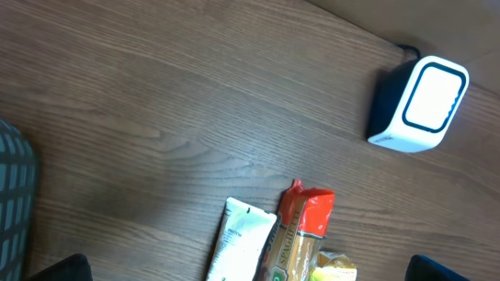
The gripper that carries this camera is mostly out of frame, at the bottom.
Input: What lateral correction lines the TCP up with the tube at (246, 221), in millimetres?
Output: 4 mm right.
Input: How much does the wrist need to advance for the fingertips to be even with the tube at (246, 221), in millimetres?
Output: 239 mm.
